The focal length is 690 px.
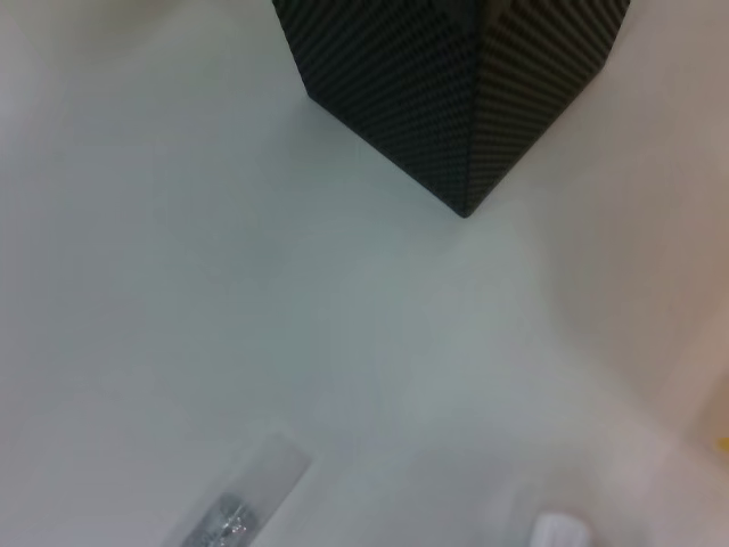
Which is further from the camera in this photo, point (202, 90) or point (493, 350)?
point (202, 90)

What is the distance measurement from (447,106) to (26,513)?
0.173 m

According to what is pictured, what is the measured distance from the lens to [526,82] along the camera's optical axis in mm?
170

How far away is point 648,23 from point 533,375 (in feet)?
0.410

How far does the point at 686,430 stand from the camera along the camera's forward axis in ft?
0.650

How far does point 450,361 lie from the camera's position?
0.210 meters

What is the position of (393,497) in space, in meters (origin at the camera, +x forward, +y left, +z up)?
(0.201, -0.006, -0.065)

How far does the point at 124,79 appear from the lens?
24.8 centimetres

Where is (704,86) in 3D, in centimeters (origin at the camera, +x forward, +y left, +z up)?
(22.5, -10.7, 6.1)

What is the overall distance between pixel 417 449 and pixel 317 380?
0.037 m

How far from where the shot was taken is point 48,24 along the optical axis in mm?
257

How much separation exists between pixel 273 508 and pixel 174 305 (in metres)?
0.071

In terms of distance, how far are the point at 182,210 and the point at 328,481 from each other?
101mm

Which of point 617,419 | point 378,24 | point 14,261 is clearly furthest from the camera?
point 14,261

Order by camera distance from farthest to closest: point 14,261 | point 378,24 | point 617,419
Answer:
point 14,261
point 617,419
point 378,24

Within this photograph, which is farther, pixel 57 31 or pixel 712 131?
pixel 57 31

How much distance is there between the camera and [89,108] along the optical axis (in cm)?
24.6

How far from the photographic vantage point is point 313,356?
215 millimetres

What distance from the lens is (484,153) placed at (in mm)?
184

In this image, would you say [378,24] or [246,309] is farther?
[246,309]

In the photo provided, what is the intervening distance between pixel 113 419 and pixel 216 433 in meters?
0.033

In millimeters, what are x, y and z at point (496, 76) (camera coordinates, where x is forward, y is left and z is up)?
(149, -27, 43)

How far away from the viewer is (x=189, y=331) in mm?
221
